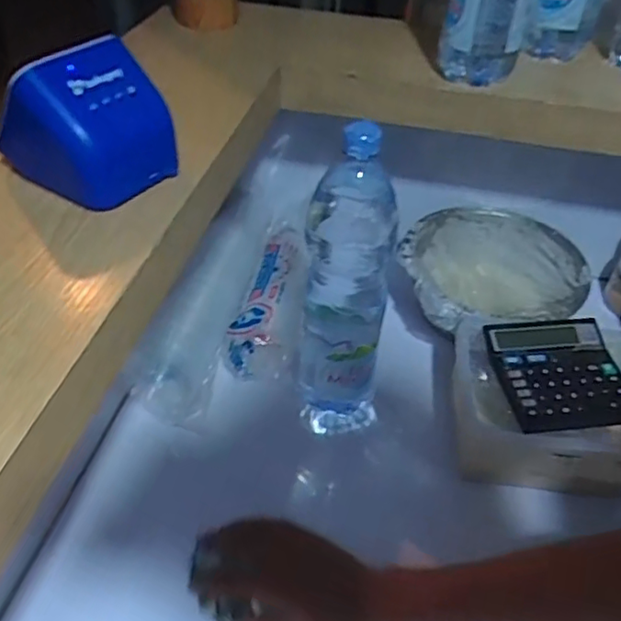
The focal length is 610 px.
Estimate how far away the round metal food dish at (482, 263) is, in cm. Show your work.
Opposite edges: (410, 276), (581, 253)
True size ≈ 22.5 cm
Apparent size = √((581 - 410)² + (276 - 253)²) = 173 px
Depth = focal length · true size / apparent size = 610 · 22.5 / 173 = 79.3 cm
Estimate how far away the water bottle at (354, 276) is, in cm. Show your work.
Opposite edges: (356, 120), (343, 432)
True size ≈ 30.9 cm
Apparent size = √((356 - 343)² + (432 - 120)²) = 312 px
Depth = focal length · true size / apparent size = 610 · 30.9 / 312 = 60.4 cm
